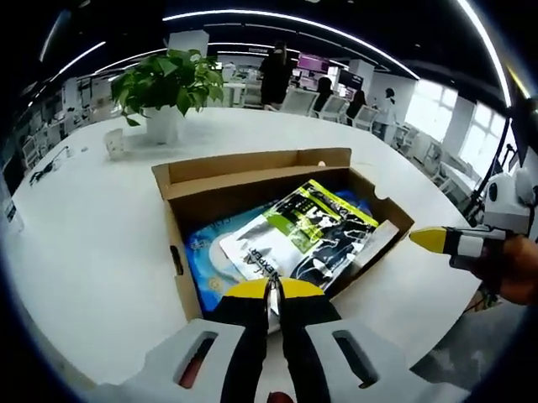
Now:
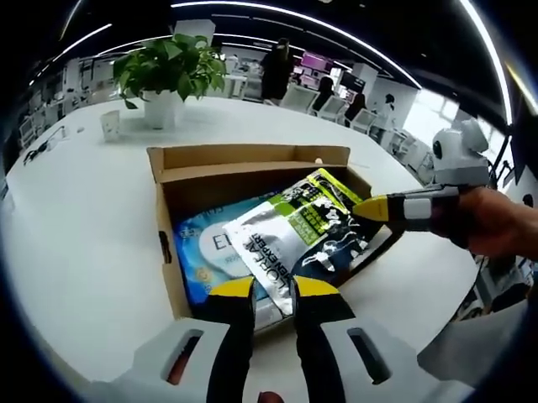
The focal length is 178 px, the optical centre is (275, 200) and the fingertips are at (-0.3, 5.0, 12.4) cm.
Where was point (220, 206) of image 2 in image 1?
[227, 216]
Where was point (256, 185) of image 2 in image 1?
[261, 194]
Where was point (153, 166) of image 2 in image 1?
[159, 183]
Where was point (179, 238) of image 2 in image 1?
[190, 250]
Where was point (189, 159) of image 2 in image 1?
[194, 172]
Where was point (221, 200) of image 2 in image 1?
[228, 211]
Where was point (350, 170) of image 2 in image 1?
[352, 170]
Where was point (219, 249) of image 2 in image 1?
[229, 258]
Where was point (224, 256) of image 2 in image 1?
[234, 265]
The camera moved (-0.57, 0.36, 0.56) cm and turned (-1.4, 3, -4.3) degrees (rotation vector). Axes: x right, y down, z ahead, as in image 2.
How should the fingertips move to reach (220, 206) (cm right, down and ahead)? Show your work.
Match in image 1: (227, 216)
Lens distortion: small
Without the rotation = (227, 216) rotated by (1.4, -3, 4.3) degrees = (216, 208)
Disparity in x = 216 − 220 = -4 px, too small to triangulate
Depth by eye ≈ 21.2 cm
Right of the camera ≈ -6.7 cm
Down from the camera ≈ 0.7 cm
Offset = (right, down, depth) − fingertips = (-6.7, 0.7, 21.2) − (-0.3, 5.0, 12.4) = (-6.4, -4.3, 8.8) cm
Would closing now pinch that exact spot? no
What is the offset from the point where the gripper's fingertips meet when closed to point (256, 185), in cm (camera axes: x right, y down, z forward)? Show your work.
Match in image 1: (261, 194)
Lens distortion: small
Without the rotation = (261, 194) rotated by (1.4, -3, 4.3) degrees = (252, 188)
Disparity in x = 252 − 256 = -4 px, too small to triangulate
Depth by eye ≈ 22.2 cm
Right of the camera = (x − centre x) × depth ÷ focal length = (256 − 275) × 22.2 ÷ 178 = -2.4 cm
Down from the camera = (y − centre y) × depth ÷ focal length = (185 − 200) × 22.2 ÷ 178 = -1.9 cm
Offset = (right, down, depth) − fingertips = (-2.4, -1.9, 22.2) − (-0.3, 5.0, 12.4) = (-2.1, -6.9, 9.8) cm
Would closing now pinch that exact spot? no
